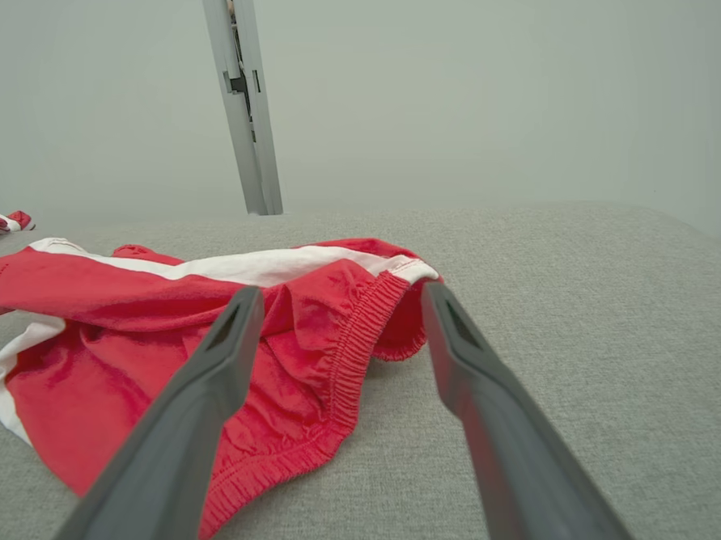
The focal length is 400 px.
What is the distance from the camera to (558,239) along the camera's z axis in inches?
15.39

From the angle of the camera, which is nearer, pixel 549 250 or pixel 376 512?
pixel 376 512

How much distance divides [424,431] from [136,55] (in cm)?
75.2

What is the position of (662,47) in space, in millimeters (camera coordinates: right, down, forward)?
(500, -370, 674)

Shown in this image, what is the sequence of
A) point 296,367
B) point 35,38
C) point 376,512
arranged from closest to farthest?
1. point 376,512
2. point 296,367
3. point 35,38

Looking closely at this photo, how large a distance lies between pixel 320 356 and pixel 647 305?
9.85 inches

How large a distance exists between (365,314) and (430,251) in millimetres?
189

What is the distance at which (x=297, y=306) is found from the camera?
8.47 inches

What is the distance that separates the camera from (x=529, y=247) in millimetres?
379

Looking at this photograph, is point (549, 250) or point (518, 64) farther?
point (518, 64)

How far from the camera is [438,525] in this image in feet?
0.586

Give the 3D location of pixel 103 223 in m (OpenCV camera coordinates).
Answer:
(-0.546, -0.099, 0.798)

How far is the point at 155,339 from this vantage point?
0.773 feet

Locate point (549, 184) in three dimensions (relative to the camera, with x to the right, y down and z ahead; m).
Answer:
(0.361, -0.163, 0.787)

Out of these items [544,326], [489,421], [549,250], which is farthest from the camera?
[549,250]

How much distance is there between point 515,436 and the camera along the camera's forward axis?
0.223ft

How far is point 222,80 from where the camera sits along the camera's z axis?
672 mm

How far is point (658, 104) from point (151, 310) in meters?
0.873

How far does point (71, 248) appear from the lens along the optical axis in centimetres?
27.6

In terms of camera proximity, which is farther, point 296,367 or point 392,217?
point 392,217

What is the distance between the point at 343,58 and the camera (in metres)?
0.652

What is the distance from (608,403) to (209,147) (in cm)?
72.3

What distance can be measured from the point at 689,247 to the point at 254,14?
2.141 ft
